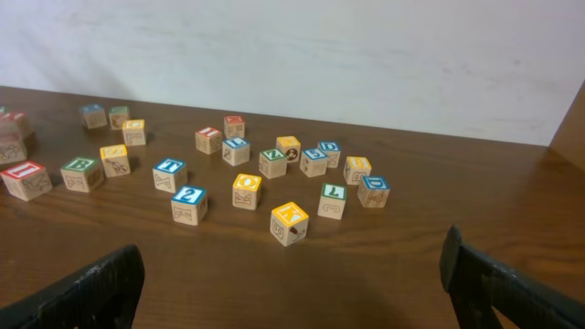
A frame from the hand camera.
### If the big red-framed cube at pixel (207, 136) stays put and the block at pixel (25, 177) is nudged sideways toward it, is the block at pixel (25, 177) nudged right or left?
right

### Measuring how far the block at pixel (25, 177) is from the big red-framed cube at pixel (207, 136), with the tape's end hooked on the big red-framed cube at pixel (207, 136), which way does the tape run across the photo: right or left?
left

